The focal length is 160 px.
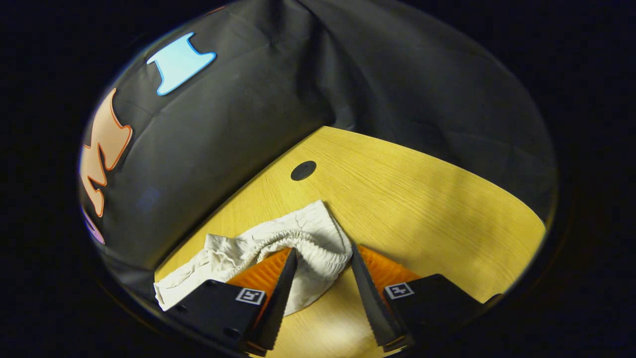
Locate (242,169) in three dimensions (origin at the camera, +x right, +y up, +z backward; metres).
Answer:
(-0.181, 0.037, -0.343)

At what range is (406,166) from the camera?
0.20 metres

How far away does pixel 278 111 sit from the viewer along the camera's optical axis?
0.33m

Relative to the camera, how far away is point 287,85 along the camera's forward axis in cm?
30.6

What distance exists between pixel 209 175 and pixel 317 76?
39.8 centimetres

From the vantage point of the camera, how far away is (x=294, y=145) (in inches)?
15.79

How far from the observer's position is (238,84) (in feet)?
0.80

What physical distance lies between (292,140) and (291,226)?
26.9cm

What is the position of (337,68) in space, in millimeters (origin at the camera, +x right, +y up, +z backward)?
(55, 379, -348)

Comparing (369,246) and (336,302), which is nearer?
(336,302)

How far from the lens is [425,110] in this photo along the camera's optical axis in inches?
13.08

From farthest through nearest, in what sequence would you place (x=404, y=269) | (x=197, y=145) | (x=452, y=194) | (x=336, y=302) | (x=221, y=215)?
(x=221, y=215)
(x=197, y=145)
(x=452, y=194)
(x=336, y=302)
(x=404, y=269)

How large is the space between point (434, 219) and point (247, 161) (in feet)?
1.22

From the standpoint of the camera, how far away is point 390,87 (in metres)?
0.35

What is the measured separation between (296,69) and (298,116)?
0.480ft

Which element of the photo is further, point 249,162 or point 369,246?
point 249,162

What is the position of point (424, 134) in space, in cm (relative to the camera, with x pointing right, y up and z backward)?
(33.1, 17.1, -39.9)

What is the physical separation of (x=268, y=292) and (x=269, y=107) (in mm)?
369

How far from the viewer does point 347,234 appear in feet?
0.54

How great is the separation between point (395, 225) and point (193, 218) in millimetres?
452

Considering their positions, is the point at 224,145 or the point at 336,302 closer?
the point at 336,302

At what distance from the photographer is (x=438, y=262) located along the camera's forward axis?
3.69 inches

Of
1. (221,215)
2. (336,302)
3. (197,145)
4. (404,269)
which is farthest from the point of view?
(221,215)
